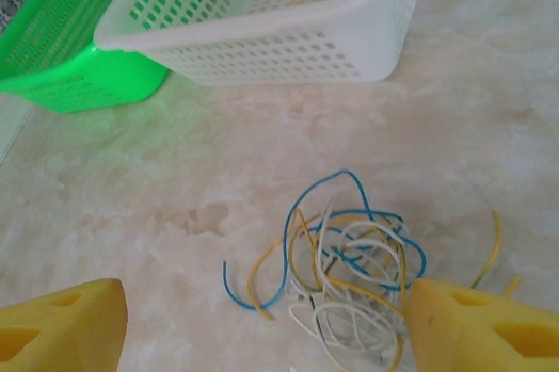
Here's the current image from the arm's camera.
Turning the camera which way, right or left, would fail to move the green basket at pixel column 54, row 78 toward the centre of the frame? -> right
Which side edge of the frame is the green basket at pixel column 54, row 78 closest to: right or left? -> left
